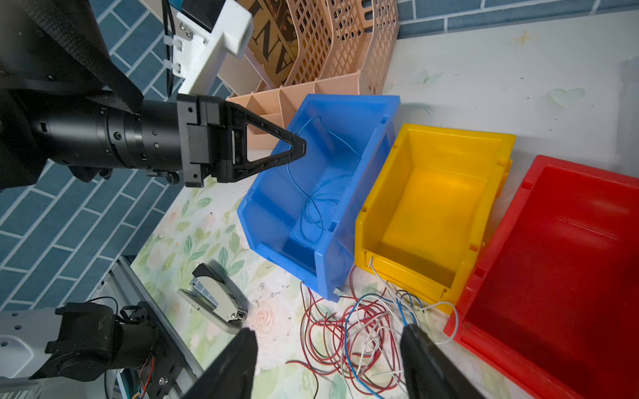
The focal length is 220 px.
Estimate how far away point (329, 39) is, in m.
0.556
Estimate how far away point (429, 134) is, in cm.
27.7
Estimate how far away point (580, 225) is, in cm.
23.6
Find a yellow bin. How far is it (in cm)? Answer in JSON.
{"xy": [456, 133], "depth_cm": 25.9}
